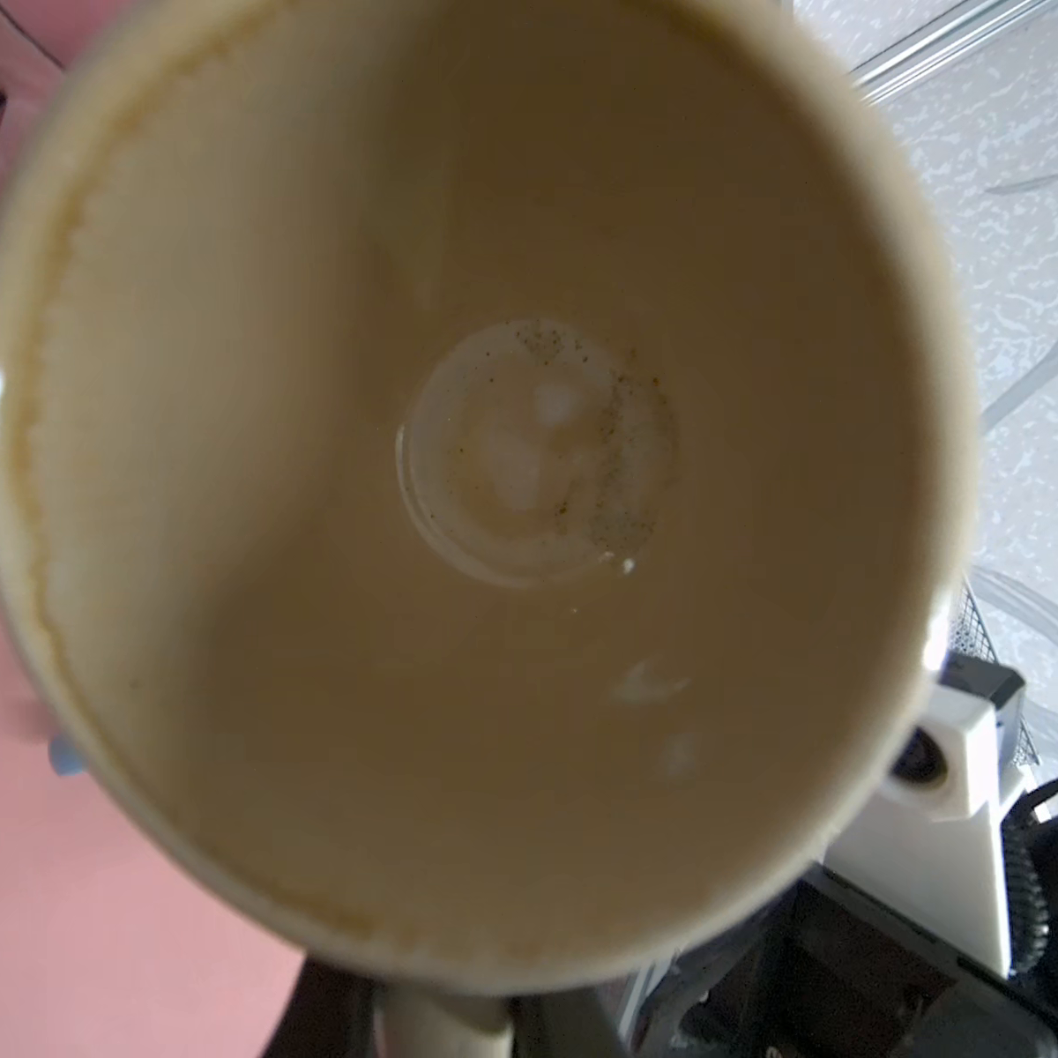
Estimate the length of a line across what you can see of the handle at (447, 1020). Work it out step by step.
True span ~ 1.3 cm
Edge pixels: (377, 1020), (510, 1020)
Apparent span = 510 - 377 = 133 px
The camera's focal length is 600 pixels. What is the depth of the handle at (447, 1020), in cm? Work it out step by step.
Depth = focal length * true span / apparent span = 600 * 1.3 / 133 = 5.9 cm
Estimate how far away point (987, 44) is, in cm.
58.1
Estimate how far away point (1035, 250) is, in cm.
56.3
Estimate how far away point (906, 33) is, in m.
0.58
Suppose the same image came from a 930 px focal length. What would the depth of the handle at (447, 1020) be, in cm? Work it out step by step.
Depth = focal length * true span / apparent span = 930 * 1.3 / 133 = 9.1 cm
